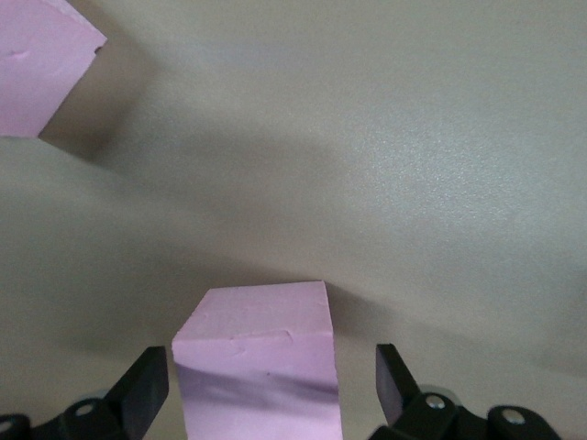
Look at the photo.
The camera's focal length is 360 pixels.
**Question:** Determine whether the point at (403, 293) is positioned at a distance of less than 0.43 m from the camera.
**Answer:** Yes.

**Question:** Can you measure the point at (403, 293) to the point at (430, 241)? No need to be exact.
**Answer:** 0.03 m.

**Question:** Tell me the distance from the camera to the point at (198, 358). No need to be exact.
**Answer:** 0.13 m.

